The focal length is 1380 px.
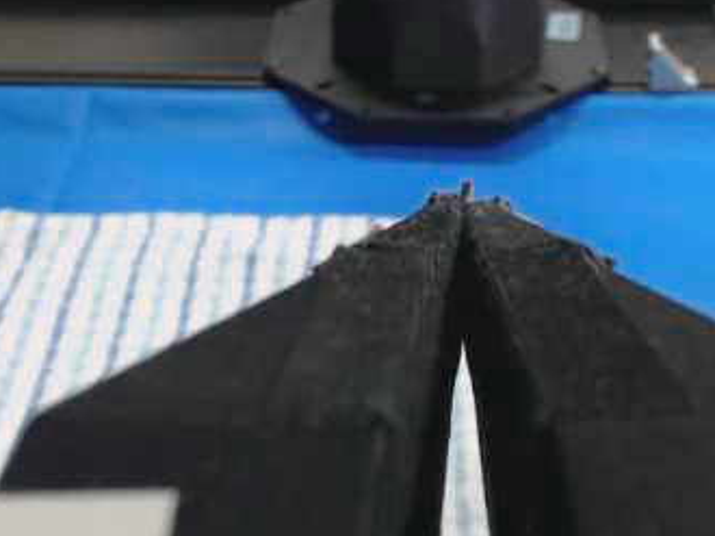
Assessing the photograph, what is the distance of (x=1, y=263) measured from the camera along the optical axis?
628mm

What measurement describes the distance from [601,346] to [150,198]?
603 millimetres

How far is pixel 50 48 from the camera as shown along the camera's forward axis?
827 mm

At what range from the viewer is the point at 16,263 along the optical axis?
62.8cm

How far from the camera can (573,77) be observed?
29.54 inches

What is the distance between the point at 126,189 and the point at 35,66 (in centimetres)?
15.7

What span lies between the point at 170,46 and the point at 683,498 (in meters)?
0.781

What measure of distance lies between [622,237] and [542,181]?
0.207 feet

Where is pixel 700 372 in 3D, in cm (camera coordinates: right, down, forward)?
(2.2, 0.7, 8.9)

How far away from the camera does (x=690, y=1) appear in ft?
2.848

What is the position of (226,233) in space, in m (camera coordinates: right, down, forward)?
(-0.061, -0.016, 0.644)

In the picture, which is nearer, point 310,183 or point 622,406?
point 622,406

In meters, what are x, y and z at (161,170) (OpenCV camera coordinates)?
(-0.100, -0.050, 0.709)

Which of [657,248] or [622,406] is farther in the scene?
[657,248]

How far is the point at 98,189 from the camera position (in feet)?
2.270

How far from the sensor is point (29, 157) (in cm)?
72.0

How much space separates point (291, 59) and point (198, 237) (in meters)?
0.175

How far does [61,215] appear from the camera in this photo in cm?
65.9

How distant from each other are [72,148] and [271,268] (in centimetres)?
16.5

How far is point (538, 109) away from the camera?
72.7cm
